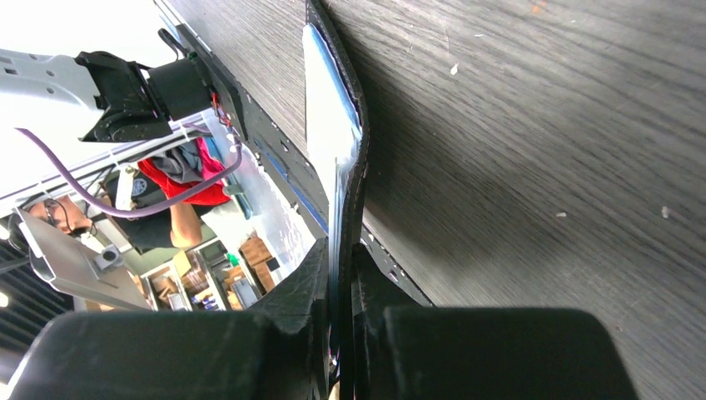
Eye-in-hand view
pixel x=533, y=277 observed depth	11.5 cm
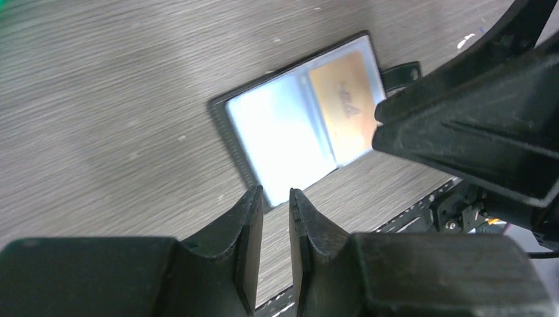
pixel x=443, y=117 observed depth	13.5 cm
